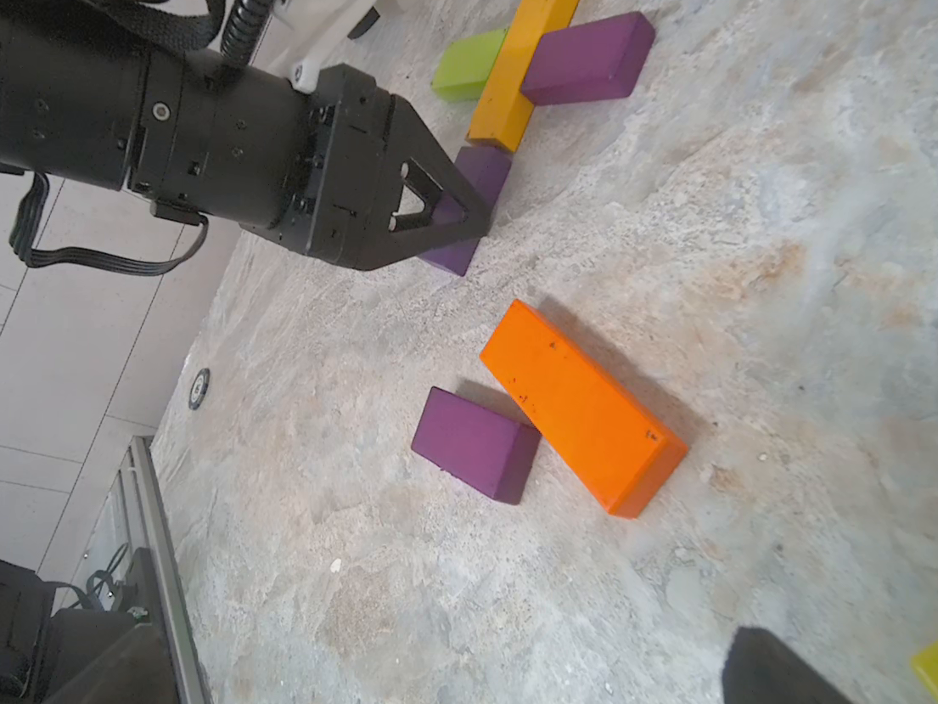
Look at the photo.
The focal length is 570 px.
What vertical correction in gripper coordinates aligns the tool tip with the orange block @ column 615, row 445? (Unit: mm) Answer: 26 millimeters down
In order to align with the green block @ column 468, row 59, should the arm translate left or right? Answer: Right
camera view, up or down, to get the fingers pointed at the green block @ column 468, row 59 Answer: Up
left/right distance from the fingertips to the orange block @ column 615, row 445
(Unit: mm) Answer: 53 millimeters to the right
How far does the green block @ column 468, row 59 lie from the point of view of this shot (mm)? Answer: 340 millimeters
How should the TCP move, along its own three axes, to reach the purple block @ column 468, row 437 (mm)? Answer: 7 millimeters to the right, 57 millimeters down, 130 millimeters forward
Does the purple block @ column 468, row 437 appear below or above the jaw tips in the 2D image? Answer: Above
